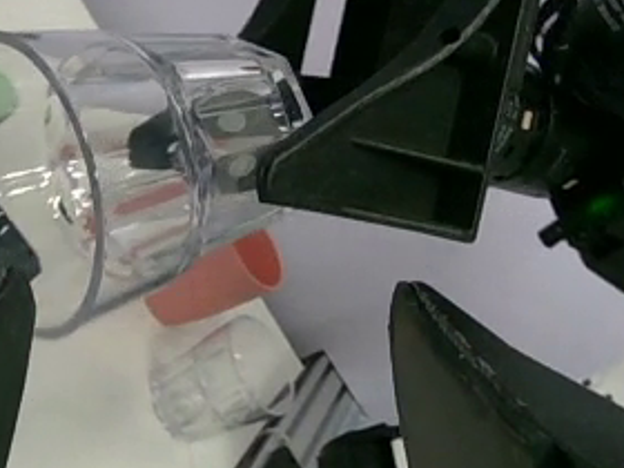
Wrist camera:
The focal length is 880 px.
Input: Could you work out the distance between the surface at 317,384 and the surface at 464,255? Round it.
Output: 21 cm
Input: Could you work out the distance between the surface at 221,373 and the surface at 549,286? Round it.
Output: 38 cm
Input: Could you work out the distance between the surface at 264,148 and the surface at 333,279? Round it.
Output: 72 cm
